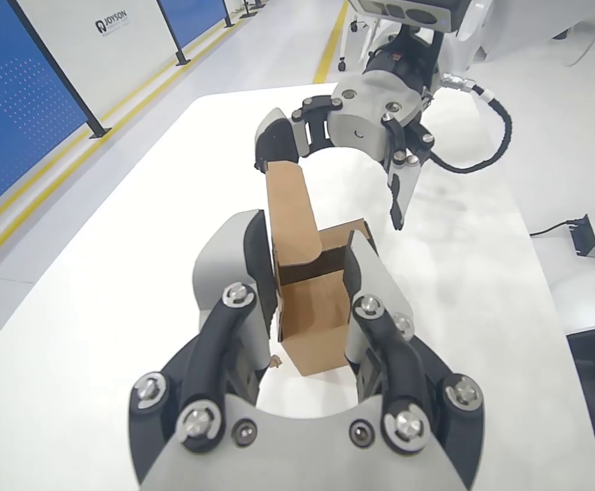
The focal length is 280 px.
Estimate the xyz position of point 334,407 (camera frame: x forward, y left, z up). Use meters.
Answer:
(0.225, -0.029, -0.129)

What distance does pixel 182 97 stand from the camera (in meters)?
2.32

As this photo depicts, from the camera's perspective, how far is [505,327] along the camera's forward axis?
0.767ft

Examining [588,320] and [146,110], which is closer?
[588,320]

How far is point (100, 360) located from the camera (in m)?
0.28

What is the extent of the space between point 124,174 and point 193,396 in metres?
2.02

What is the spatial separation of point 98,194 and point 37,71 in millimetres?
946

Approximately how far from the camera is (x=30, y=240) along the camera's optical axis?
1470 millimetres

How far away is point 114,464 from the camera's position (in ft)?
0.74

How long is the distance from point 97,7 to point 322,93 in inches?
104.38

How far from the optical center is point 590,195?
1.02m

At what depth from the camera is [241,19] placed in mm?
3772

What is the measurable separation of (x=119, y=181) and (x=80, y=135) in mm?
812

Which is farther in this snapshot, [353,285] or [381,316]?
[353,285]

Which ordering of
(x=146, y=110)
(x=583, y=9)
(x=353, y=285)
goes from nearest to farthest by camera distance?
(x=353, y=285), (x=583, y=9), (x=146, y=110)

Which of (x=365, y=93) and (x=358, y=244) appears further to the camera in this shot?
(x=365, y=93)

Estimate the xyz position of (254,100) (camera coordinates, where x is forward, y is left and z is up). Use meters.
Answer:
(0.591, 0.094, 0.313)

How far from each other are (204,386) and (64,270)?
1.385 ft

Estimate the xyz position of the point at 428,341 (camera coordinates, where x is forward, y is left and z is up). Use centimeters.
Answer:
(24.2, -11.3, -8.3)

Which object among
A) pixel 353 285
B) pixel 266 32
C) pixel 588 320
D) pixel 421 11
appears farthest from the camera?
pixel 266 32

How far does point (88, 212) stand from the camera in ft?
5.01

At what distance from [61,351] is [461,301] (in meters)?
0.41

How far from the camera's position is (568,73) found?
1598mm
